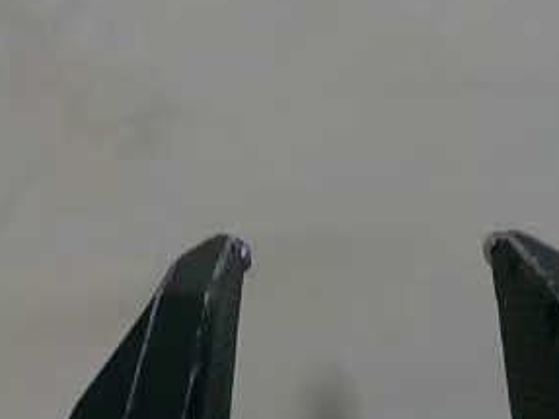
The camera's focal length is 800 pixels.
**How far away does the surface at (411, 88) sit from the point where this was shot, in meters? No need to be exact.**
0.26m, roughly.

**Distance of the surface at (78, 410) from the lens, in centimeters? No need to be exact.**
Somewhere near 8cm.

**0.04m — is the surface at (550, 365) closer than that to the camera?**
No.

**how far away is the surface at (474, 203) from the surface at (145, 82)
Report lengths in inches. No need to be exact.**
That's roughly 4in.

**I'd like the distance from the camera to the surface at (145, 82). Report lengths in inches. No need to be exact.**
It's 10in away.

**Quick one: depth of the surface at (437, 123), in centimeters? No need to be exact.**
That's 25cm.

